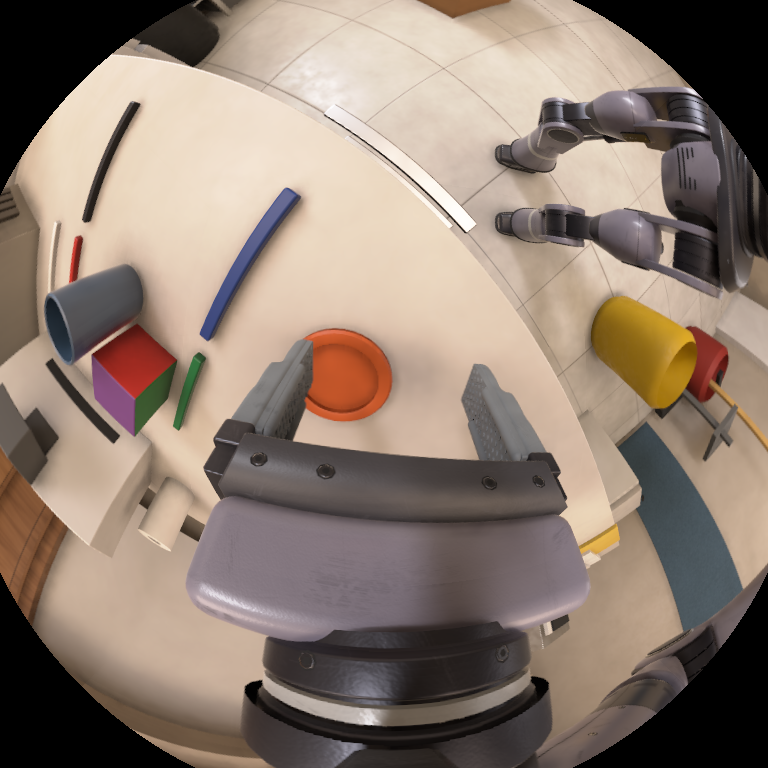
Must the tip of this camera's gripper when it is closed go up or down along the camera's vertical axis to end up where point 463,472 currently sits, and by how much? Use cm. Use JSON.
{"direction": "down", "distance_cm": 3.1}

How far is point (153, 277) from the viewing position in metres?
0.156

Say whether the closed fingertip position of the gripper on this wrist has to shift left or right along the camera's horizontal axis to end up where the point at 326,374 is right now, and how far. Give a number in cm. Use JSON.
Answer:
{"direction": "left", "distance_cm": 5.3}

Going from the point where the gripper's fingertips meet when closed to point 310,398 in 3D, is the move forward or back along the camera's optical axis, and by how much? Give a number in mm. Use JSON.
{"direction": "forward", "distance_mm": 71}

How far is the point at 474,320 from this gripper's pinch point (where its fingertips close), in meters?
0.083

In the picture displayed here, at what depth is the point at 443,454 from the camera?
267 mm

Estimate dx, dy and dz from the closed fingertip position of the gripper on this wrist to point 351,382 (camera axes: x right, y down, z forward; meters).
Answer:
(-0.032, 0.006, 0.064)

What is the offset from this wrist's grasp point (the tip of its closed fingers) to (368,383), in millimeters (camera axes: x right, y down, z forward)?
(-18, 7, 64)

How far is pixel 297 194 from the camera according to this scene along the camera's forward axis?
0.421 ft

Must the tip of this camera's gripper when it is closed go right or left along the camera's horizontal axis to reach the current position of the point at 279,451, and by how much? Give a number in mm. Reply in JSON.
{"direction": "left", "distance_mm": 32}

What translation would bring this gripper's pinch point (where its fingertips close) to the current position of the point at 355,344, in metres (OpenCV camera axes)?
(-0.026, -0.022, 0.038)

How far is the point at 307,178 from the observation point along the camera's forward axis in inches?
5.06

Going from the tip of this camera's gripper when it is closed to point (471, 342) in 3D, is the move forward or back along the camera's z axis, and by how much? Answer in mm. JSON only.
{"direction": "forward", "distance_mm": 42}

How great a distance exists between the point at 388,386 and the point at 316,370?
0.202 feet

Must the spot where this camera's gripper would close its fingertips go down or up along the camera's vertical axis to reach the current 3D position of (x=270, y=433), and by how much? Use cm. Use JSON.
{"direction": "down", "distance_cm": 2.4}

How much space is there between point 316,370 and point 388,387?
0.203 feet

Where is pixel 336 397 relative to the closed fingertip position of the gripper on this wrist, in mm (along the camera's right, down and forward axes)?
(-47, 19, 73)

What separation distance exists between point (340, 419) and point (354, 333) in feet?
0.277

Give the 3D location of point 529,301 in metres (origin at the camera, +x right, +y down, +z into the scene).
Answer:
(0.649, -0.368, 0.985)

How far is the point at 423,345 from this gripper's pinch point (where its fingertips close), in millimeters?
56
